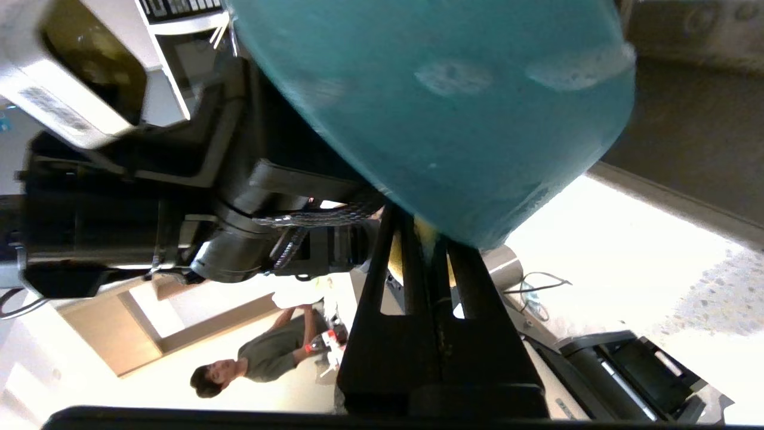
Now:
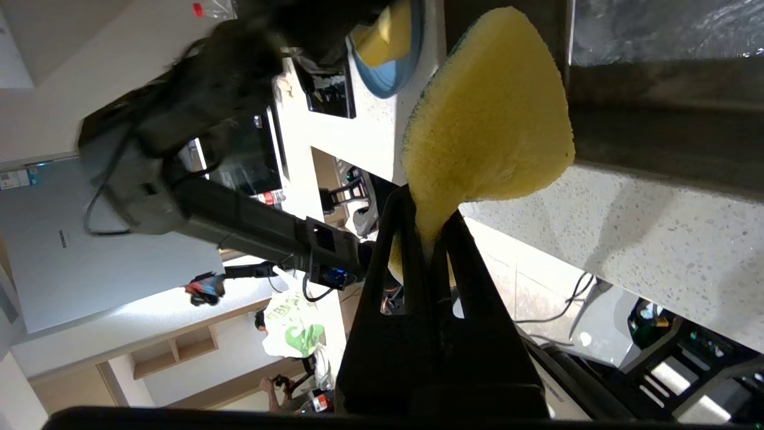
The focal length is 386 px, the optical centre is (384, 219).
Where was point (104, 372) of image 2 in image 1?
[126, 300]
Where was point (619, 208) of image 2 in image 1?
[717, 281]
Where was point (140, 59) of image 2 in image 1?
out of view
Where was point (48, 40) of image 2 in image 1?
out of view
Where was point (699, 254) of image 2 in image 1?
out of view
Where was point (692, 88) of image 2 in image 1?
out of view
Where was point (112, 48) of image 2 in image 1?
out of view
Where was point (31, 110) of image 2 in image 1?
out of view
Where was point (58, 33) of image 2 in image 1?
out of view
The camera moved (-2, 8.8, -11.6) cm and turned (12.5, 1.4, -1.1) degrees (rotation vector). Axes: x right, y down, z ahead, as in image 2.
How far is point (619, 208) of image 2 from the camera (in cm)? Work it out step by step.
Same point in image 1: (717, 281)
Lens distortion: small
Without the rotation = (717, 281) rotated by (-12.5, -1.4, 1.1) degrees = (719, 376)
Shift in y = 376 - 208 = 168 px
Pixels from centre = 376 - 219 = 157 px
Depth = (focal length * move down - pixels from centre * move ahead) / shift = (386 * 8.8 - 157 * (-11.6)) / 168 = (3396.8 - (-1821.2)) / 168 = 5218 / 168 = 31.1 cm
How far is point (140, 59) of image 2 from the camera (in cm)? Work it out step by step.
Same point in image 1: out of view, so can't triangulate
Depth: about 147.6 cm
